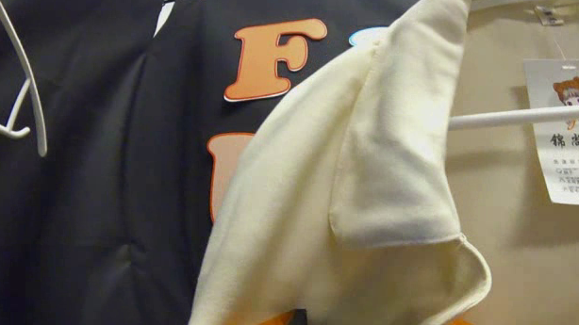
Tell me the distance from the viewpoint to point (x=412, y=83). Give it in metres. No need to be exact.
0.11 m
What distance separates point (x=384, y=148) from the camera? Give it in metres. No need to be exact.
0.11 m
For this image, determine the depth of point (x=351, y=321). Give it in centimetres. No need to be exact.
12 cm
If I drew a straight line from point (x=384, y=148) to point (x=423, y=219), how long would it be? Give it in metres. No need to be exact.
0.03 m
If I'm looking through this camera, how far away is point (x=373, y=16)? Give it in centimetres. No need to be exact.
81 cm
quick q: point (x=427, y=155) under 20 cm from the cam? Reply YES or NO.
YES
